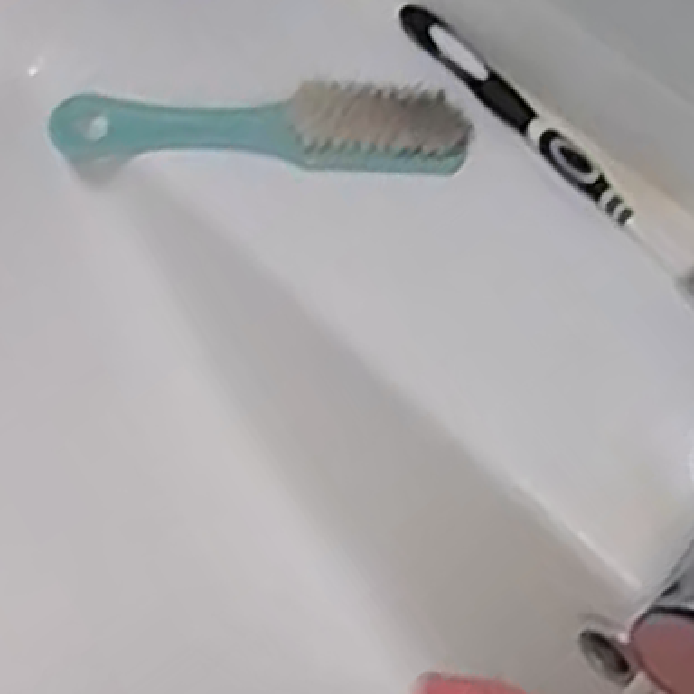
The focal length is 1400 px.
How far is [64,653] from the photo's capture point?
54.9cm

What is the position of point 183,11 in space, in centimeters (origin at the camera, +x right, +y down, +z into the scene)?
(-7.0, -14.3, 58.7)

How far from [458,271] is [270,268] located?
72mm

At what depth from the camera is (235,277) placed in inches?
21.38

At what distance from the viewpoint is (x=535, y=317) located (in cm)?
53.0

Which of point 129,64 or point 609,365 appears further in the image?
point 129,64

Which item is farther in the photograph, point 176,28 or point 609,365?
point 176,28

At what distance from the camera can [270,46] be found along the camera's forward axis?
1.942 ft

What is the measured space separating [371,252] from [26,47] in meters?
0.165

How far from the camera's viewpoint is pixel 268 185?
0.534 meters

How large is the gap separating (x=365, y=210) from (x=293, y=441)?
96mm

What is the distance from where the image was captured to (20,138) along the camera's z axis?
1.761 ft

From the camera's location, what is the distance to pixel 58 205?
53.9 cm

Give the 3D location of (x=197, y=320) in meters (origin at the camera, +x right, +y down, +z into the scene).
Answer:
(-0.059, -0.010, 0.548)

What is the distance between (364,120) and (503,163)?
0.181 feet

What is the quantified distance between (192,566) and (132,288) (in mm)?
113

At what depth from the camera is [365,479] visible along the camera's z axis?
0.549 meters

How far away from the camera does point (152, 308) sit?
546 millimetres

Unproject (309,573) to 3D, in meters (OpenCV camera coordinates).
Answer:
(-0.015, 0.088, 0.554)

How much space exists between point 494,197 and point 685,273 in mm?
74
